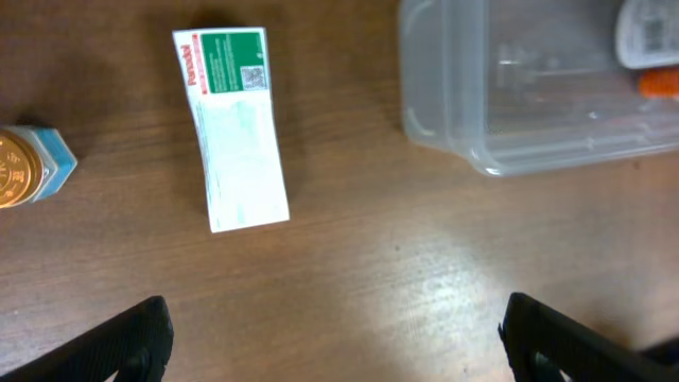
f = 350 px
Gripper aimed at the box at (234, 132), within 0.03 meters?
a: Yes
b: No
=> b
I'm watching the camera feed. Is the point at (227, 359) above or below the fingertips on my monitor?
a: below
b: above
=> a
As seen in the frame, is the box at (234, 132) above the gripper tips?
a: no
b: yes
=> b
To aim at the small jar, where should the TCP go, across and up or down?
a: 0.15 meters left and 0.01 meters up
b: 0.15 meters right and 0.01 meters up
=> a
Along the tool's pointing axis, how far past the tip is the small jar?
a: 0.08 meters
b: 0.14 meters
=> a
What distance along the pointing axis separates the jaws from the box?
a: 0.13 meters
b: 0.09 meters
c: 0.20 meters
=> a
